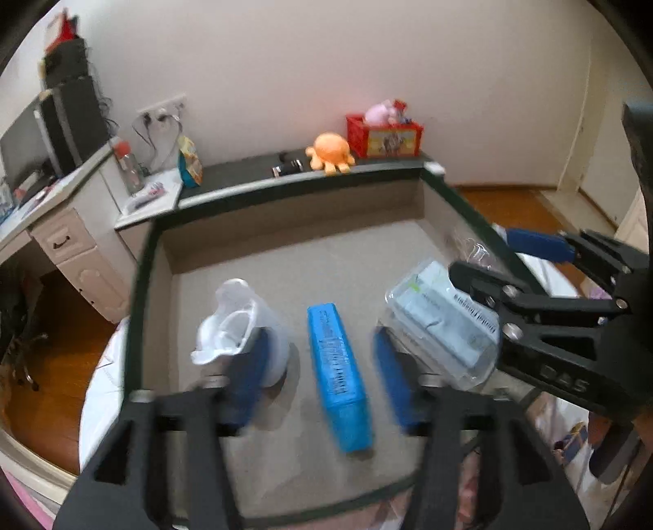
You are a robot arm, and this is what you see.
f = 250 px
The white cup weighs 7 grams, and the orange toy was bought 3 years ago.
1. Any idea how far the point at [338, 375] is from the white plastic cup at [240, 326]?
My estimate is 6.5 cm.
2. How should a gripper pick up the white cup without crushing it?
Gently, with light pressure.
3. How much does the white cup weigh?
The white cup weighs 7 grams.
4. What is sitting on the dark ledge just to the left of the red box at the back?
It is a small orange octopus toy.
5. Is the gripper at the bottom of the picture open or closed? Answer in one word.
Open
